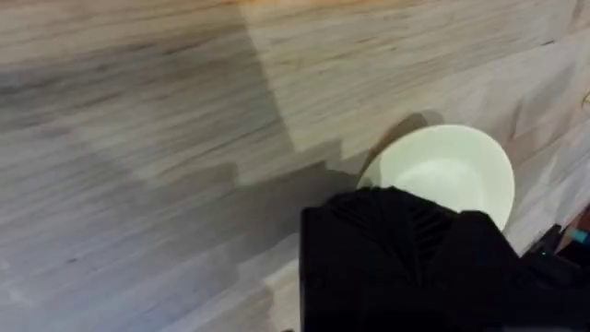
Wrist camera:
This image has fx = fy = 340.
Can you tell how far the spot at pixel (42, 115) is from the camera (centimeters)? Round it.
That's 10 centimeters.
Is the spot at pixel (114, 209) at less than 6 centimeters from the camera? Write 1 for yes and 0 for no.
0
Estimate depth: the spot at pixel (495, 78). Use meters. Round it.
Somewhere near 0.26 meters.
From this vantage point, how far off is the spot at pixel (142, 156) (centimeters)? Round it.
Looks like 12 centimeters.
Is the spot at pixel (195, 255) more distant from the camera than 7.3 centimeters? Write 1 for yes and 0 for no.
1
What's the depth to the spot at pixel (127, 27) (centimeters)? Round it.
10 centimeters, roughly.
